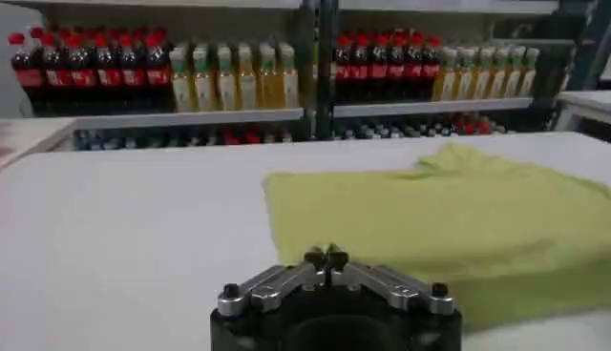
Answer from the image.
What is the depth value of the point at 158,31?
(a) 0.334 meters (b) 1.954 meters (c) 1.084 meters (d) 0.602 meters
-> c
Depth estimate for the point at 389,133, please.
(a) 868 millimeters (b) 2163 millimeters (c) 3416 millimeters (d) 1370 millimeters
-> d
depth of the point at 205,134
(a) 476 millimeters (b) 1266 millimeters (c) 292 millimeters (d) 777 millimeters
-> b
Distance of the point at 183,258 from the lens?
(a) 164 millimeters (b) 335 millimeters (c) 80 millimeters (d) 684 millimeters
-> b
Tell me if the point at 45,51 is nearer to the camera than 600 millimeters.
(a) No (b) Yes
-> a
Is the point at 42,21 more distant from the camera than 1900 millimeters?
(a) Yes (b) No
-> b
